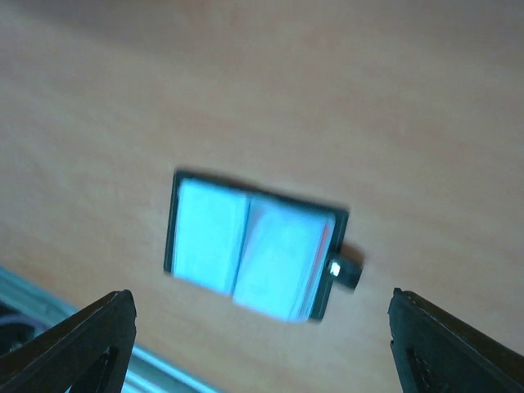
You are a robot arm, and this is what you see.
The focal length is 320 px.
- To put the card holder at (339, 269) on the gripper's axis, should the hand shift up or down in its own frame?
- down
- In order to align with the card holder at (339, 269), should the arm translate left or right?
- right
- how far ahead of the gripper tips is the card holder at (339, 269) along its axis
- 13.3 centimetres
